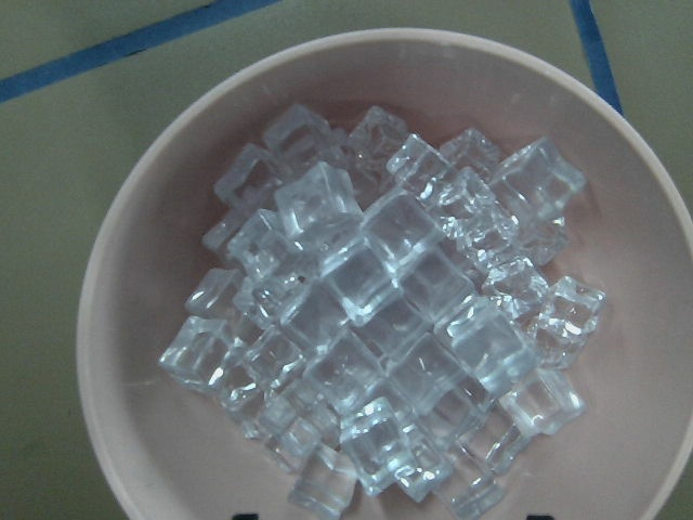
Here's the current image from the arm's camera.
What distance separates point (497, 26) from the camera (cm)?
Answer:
24 cm
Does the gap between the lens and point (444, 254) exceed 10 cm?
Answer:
yes
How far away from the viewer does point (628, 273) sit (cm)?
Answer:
19 cm
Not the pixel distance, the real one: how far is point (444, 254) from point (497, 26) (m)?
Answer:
0.13 m
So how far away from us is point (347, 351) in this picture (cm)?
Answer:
20 cm
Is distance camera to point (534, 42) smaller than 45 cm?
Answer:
yes
